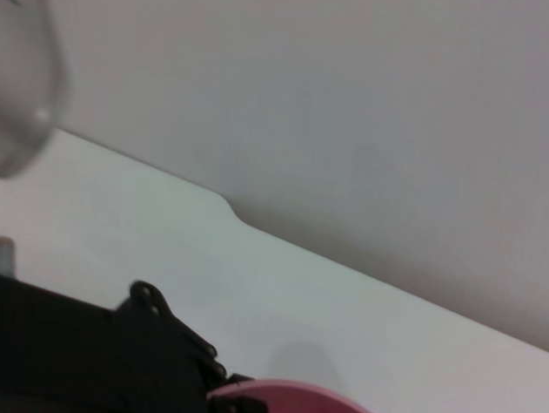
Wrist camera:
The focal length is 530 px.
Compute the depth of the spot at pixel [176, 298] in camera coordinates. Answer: 17.5 in.
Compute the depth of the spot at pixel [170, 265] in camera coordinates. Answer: 18.5 in.
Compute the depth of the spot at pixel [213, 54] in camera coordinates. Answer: 17.0 in.
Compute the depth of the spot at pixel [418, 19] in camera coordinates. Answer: 13.5 in.
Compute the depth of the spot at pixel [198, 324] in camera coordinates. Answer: 16.9 in.
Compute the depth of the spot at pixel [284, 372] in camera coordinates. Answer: 15.9 in.
